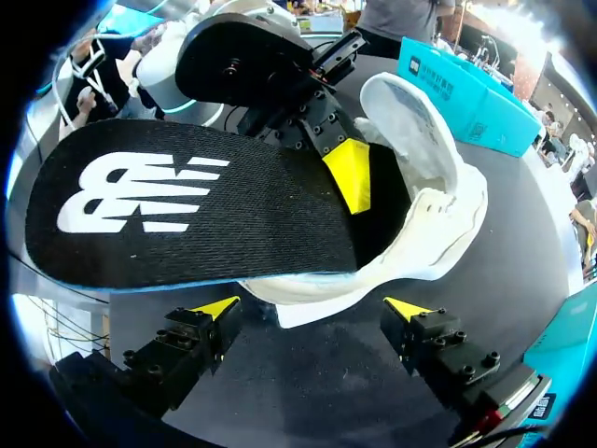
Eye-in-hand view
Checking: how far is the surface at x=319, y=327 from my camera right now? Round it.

17 cm

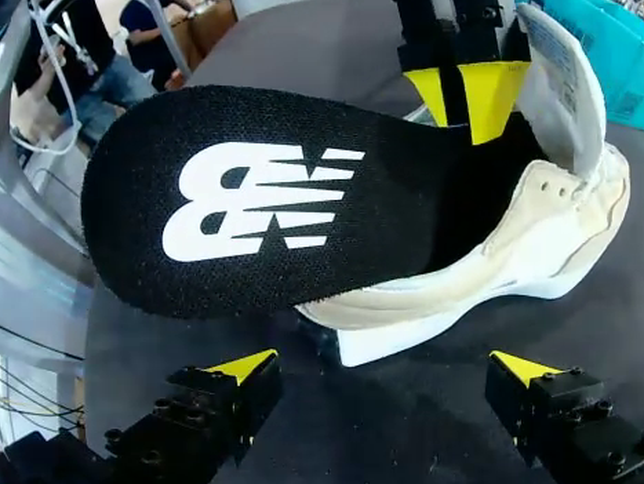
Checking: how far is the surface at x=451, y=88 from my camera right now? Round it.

10 cm

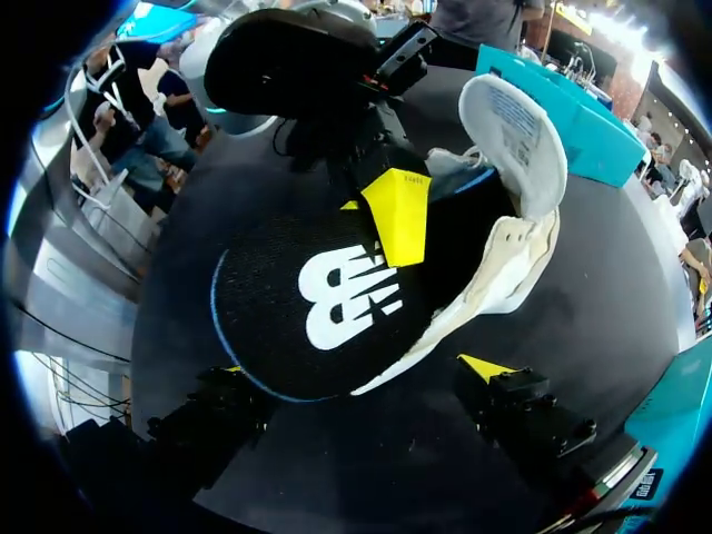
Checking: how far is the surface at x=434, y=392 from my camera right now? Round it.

17 cm

